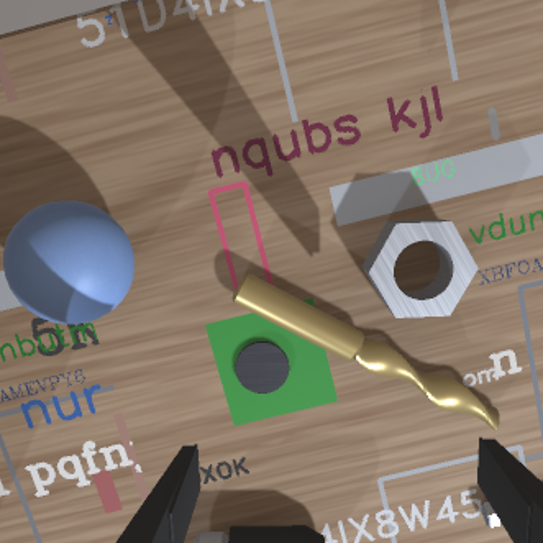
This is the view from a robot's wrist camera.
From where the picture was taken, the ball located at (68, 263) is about 17 cm away.
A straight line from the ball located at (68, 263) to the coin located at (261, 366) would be 8 cm long.
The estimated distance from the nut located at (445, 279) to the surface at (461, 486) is 9 cm.
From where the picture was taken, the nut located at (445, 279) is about 20 cm away.
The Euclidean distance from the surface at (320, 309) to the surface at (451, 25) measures 11 cm.
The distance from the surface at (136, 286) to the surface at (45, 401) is 6 cm.
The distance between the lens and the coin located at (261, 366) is 22 cm.
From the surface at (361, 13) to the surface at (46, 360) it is 17 cm.
